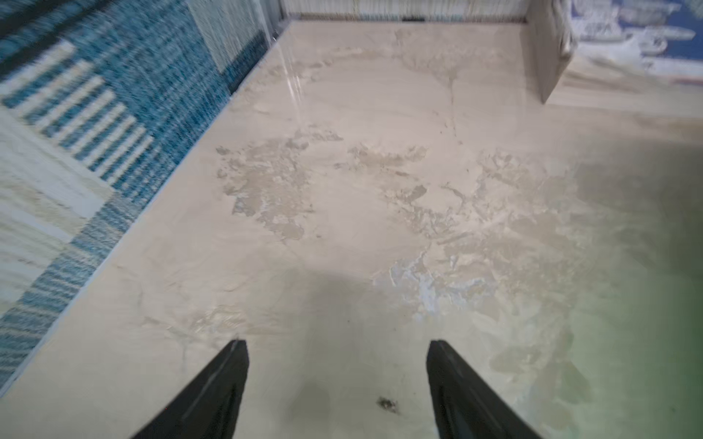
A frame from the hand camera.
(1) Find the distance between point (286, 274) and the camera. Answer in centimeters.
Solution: The depth is 18.4 cm.
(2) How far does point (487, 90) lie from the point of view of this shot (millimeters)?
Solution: Its depth is about 262 mm.
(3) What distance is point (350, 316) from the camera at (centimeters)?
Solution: 16.5 cm.
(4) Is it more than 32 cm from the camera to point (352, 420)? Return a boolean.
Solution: False
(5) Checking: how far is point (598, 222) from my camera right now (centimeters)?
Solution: 17.8 cm.
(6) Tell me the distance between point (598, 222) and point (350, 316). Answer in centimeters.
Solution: My estimate is 19.0 cm.
